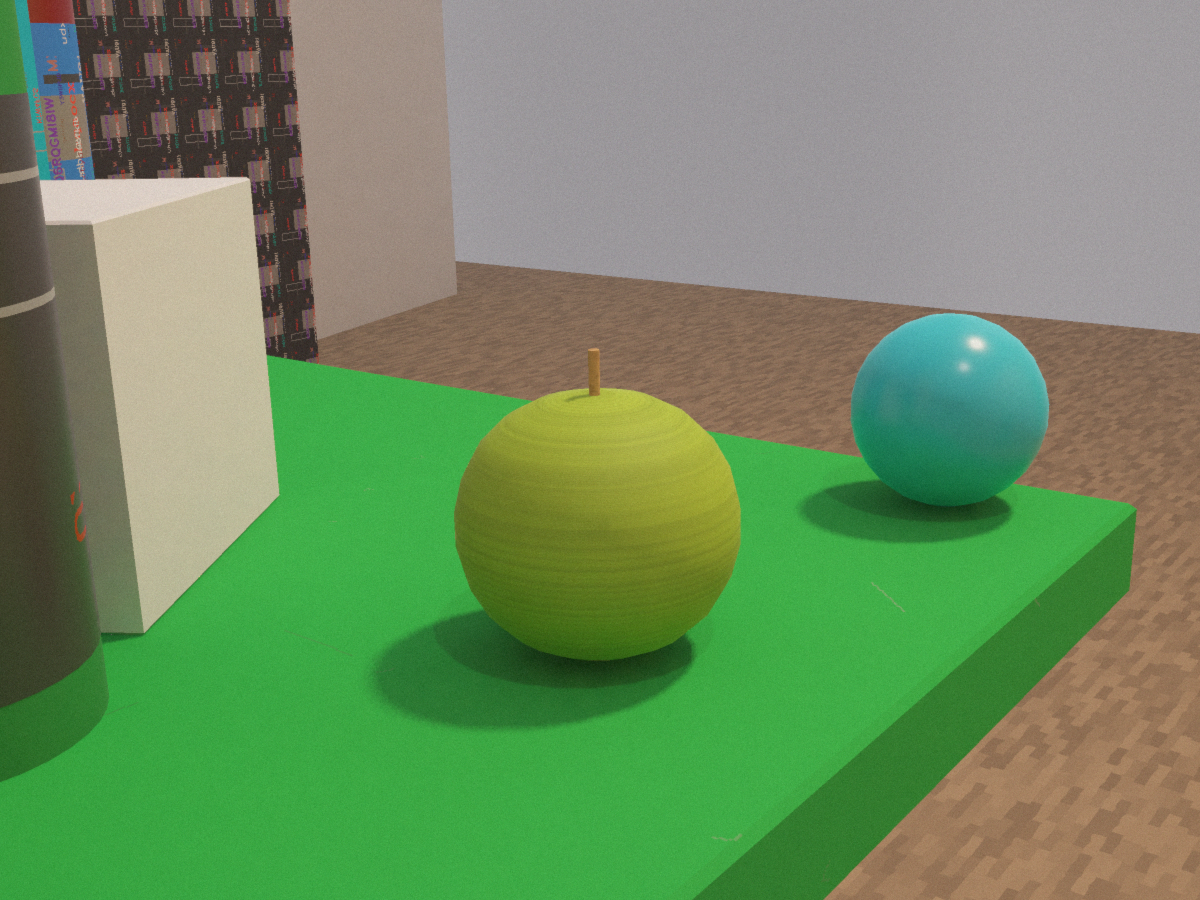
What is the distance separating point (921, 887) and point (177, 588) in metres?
1.343

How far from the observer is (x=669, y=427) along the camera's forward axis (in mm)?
293

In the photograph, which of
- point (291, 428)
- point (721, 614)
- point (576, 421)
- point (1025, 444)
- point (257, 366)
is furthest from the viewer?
point (291, 428)

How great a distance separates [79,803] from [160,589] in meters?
0.089

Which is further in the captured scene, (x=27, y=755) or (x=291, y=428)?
(x=291, y=428)

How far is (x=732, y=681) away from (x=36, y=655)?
0.143 meters

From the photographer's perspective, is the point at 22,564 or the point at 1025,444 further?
the point at 1025,444

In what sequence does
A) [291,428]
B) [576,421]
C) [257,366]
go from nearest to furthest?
1. [576,421]
2. [257,366]
3. [291,428]

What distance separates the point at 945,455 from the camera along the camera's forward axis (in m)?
0.380

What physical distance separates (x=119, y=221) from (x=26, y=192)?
59mm

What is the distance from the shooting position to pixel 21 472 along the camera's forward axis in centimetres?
25.8

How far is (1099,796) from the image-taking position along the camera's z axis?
1699 mm

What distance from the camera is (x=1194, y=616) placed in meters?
2.219

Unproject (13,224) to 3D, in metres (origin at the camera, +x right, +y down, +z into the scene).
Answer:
(-0.108, -0.041, 0.251)

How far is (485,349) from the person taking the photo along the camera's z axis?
14.248ft

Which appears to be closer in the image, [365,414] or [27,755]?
[27,755]

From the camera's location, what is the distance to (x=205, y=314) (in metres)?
0.368

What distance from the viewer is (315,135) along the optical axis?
4.436m

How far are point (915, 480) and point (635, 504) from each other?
137 mm

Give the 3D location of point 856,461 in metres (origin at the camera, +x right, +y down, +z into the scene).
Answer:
(0.085, 0.004, 0.453)

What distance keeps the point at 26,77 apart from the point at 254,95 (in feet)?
10.163

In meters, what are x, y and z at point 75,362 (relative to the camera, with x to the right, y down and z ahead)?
(-0.119, -0.020, 0.311)

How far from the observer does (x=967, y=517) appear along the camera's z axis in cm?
39.8
